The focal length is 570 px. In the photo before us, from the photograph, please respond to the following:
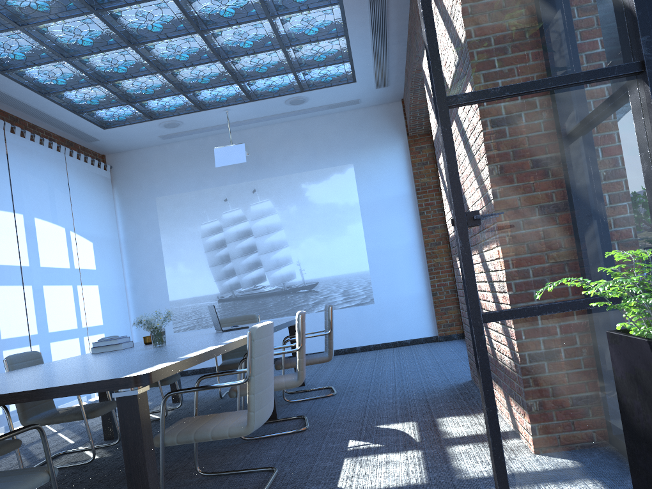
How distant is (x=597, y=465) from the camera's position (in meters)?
2.04

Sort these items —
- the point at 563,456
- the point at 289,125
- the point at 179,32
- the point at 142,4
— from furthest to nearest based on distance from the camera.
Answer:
the point at 289,125
the point at 179,32
the point at 142,4
the point at 563,456

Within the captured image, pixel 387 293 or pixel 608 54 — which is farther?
pixel 387 293

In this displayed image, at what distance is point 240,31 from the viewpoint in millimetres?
6302

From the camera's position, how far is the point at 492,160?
216 cm

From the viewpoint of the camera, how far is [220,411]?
5759 mm

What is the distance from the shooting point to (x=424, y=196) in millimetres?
9207

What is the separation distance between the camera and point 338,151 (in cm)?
952

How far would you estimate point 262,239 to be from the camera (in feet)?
31.4

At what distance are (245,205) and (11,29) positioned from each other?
4632 mm

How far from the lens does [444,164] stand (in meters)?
2.20

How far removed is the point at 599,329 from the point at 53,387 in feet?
7.34

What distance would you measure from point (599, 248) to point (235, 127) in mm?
8108

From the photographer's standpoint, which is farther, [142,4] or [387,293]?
[387,293]

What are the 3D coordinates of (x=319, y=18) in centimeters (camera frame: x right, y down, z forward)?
(-7, -246, 628)

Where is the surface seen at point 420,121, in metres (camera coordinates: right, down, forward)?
(1.48, -1.90, 8.88)

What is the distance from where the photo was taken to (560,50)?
7.09 ft

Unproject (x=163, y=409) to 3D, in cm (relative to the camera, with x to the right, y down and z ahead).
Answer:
(-88, 89, 303)

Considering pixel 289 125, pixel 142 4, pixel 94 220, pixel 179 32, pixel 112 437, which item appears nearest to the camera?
pixel 112 437

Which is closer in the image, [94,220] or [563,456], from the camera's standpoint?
[563,456]

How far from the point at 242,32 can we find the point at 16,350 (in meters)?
4.54

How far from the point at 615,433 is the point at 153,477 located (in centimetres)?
191

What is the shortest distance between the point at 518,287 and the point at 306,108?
24.4ft
